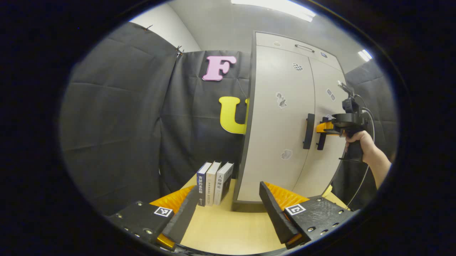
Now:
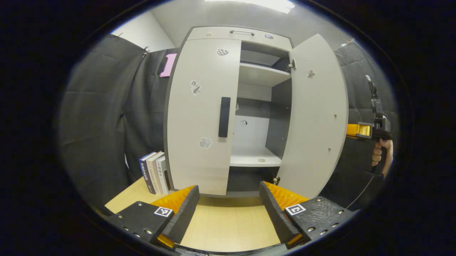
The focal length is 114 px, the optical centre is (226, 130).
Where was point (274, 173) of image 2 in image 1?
hidden
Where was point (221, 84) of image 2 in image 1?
[303, 100]
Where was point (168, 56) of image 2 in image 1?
[209, 58]
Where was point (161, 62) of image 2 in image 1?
[202, 64]
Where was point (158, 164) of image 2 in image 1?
[220, 176]
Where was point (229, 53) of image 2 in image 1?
[303, 69]
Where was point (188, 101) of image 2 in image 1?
[275, 114]
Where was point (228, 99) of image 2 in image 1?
[313, 115]
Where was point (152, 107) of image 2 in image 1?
[195, 111]
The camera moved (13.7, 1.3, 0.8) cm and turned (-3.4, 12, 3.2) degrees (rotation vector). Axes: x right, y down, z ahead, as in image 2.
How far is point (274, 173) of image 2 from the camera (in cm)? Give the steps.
In image 1: hidden, so can't triangulate
Depth ≈ 51.8 cm
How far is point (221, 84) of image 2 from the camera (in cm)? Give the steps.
In image 1: (303, 100)
Lens distortion: too large to triangulate
Depth ≈ 23.6 cm
